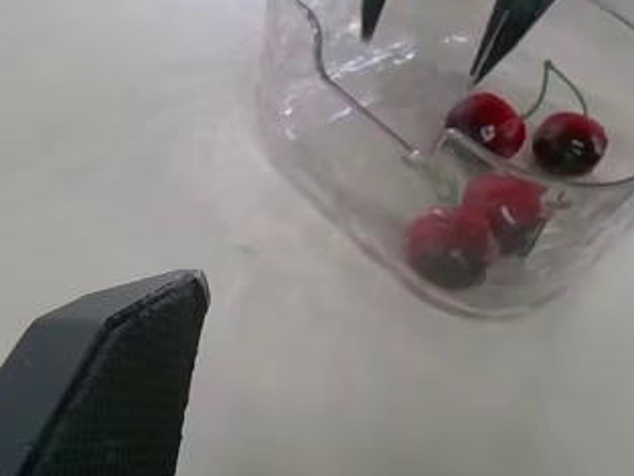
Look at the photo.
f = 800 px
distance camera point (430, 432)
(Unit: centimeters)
about 23.9 centimeters
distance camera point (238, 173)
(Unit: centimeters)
about 30.0 centimeters
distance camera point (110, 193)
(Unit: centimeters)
about 28.2 centimeters
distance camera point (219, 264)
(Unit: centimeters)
about 27.0 centimeters
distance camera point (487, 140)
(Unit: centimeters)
about 32.1 centimeters
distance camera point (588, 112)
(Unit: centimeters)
about 36.9 centimeters
